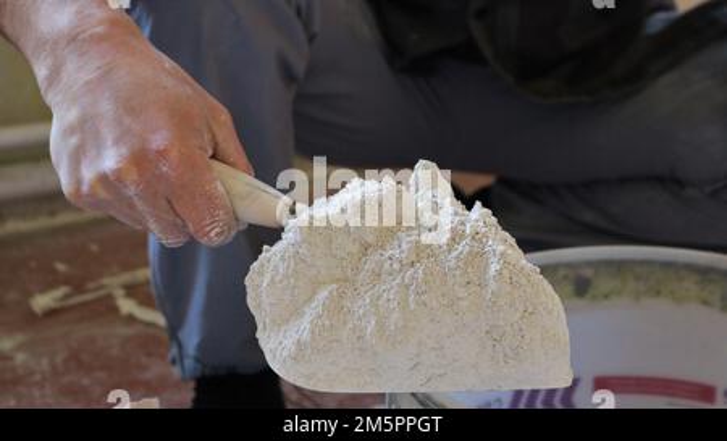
Could you tell me the width of the white powder at (407, 304)? Say it as you would aloud. Answer: sixteen centimetres
